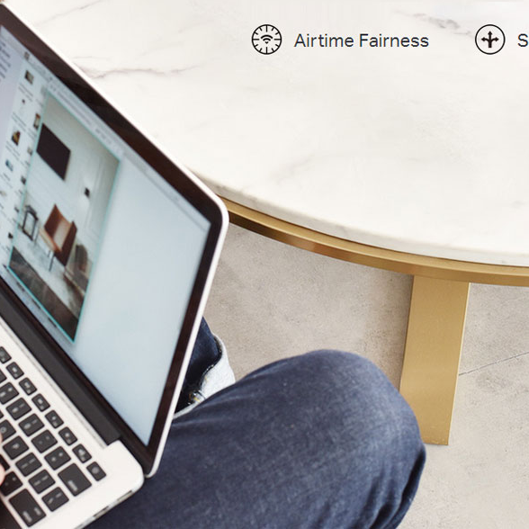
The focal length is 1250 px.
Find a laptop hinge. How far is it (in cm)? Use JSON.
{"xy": [43, 352], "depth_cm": 103.6}
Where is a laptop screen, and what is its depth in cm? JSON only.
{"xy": [82, 230], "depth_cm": 97.1}
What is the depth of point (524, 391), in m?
1.699
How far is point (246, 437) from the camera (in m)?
1.026
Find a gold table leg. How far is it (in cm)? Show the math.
Position in the image: (434, 353)
Endpoints: (427, 442), (438, 280)
Apparent size = √((438 - 427)² + (442 - 280)²) = 162 px
Physical size ≈ 21.1 cm
Depth = focal length × physical size / apparent size = 1250 × 21.1 / 162 = 162.8 cm
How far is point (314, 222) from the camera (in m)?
1.108
